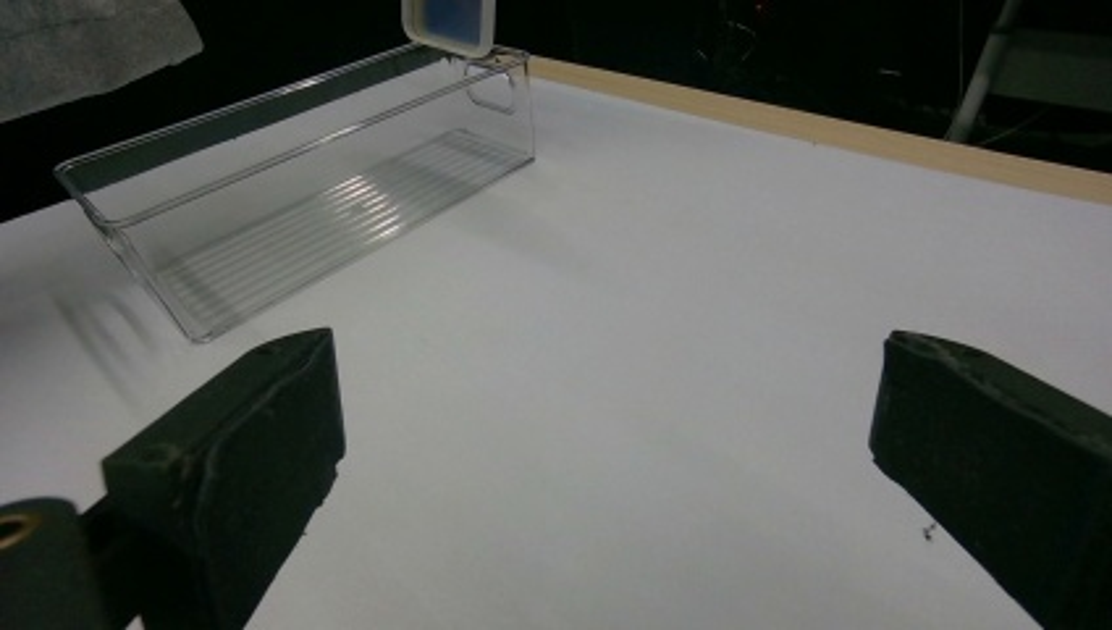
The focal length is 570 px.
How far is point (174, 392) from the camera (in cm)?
26.5
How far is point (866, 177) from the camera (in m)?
0.356
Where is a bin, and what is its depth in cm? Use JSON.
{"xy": [316, 198], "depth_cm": 39.2}
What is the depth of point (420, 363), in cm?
26.5
